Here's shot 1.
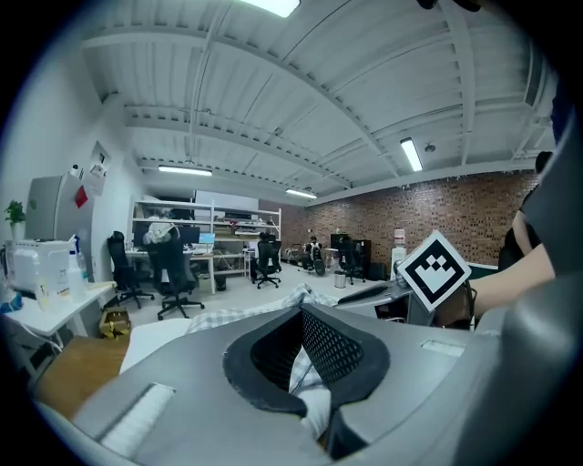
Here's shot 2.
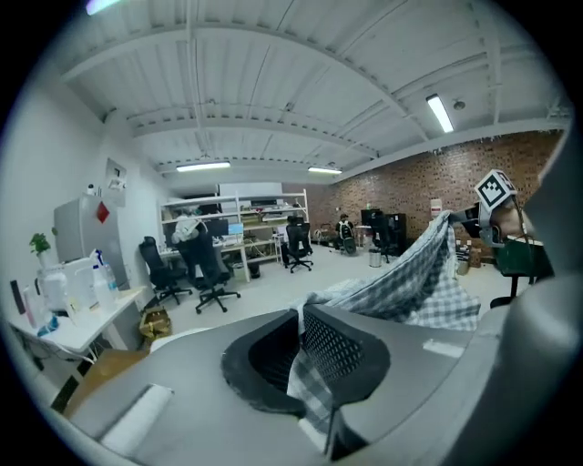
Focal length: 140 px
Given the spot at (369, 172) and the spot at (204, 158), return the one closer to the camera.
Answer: The spot at (204, 158).
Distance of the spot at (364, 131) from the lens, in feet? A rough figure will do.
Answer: 8 feet from the camera.
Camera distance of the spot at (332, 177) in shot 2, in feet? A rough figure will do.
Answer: The camera is 16 feet from the spot at (332, 177) in shot 2.
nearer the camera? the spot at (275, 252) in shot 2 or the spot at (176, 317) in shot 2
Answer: Looks like the spot at (176, 317) in shot 2.
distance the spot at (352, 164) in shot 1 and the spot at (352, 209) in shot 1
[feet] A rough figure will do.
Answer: approx 5 feet
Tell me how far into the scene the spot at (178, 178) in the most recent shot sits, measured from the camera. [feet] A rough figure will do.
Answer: The depth is 10 feet.
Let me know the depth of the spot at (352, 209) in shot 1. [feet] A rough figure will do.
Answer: 13 feet.
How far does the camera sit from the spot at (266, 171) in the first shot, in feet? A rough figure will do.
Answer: Roughly 11 feet.
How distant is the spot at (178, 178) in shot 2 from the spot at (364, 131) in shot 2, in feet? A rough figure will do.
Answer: Straight line: 16 feet.
